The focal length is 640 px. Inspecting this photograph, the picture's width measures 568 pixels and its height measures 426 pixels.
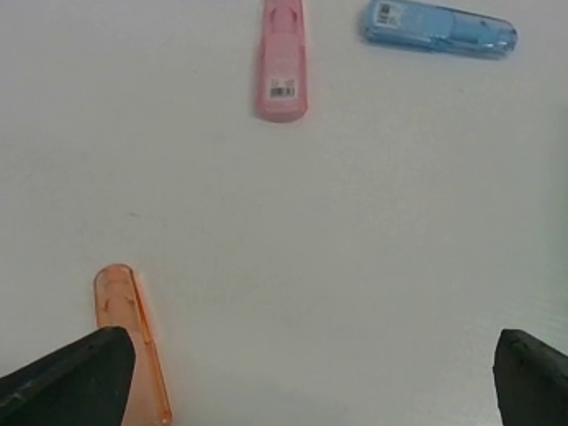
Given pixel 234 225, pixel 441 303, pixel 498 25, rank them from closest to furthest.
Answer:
1. pixel 441 303
2. pixel 234 225
3. pixel 498 25

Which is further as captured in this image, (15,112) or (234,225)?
(15,112)

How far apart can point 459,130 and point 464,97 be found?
0.067 feet

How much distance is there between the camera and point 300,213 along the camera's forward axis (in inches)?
12.92

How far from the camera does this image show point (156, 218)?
13.16 inches

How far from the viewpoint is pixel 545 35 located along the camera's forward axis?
0.358 m

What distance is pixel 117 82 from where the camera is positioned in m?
0.369

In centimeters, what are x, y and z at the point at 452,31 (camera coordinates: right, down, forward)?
(9.2, -9.8, 35.0)

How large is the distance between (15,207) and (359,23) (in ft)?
0.694

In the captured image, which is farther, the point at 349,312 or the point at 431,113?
the point at 431,113

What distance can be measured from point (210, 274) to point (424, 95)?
5.89 inches

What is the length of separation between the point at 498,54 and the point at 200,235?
190mm

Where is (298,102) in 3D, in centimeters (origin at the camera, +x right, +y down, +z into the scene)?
(0.8, -5.7, 34.1)

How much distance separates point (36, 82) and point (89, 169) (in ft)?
0.214

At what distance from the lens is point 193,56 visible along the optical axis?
1.219 ft

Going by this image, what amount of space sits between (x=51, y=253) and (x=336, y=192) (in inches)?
5.81

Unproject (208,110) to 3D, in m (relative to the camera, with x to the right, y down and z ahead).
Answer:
(-0.040, -0.055, 0.357)

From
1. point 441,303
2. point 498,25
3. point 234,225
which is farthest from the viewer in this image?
point 498,25

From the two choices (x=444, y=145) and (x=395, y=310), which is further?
(x=444, y=145)

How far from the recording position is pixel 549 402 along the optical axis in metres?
0.107

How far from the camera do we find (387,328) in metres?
0.301

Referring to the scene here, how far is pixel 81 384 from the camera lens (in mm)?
122

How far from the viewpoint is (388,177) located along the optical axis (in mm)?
332
